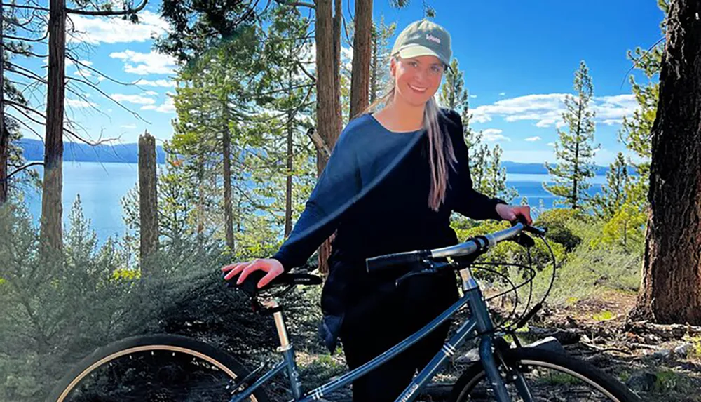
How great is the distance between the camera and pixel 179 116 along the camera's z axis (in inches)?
492

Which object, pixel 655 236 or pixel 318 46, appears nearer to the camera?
pixel 655 236

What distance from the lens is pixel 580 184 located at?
19.1 metres

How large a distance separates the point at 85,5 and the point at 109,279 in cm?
408

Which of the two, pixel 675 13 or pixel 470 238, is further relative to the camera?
pixel 675 13

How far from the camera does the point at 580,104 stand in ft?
55.9

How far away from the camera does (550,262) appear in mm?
5465

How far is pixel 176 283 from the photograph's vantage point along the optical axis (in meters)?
2.57

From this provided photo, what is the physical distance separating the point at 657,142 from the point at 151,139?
395 cm

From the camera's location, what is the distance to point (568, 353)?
2.95m

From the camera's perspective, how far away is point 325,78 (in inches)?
185

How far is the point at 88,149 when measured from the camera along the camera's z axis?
18.6ft

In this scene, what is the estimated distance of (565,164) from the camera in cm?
1905

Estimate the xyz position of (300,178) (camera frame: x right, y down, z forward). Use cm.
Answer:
(-136, -61, 1438)

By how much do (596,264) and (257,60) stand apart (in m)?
4.03

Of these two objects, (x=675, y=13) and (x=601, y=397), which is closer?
(x=601, y=397)

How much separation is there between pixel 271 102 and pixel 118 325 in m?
6.58

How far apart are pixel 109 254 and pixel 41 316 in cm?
40

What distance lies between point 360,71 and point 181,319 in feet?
8.94

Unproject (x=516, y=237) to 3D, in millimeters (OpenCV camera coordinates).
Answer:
(424, 93, 1353)

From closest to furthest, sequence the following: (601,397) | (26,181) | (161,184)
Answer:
1. (601,397)
2. (26,181)
3. (161,184)

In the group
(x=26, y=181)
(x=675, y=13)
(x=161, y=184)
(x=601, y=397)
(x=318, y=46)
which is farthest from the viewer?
(x=161, y=184)

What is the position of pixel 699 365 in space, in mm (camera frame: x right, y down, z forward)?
(1838, 867, 2795)
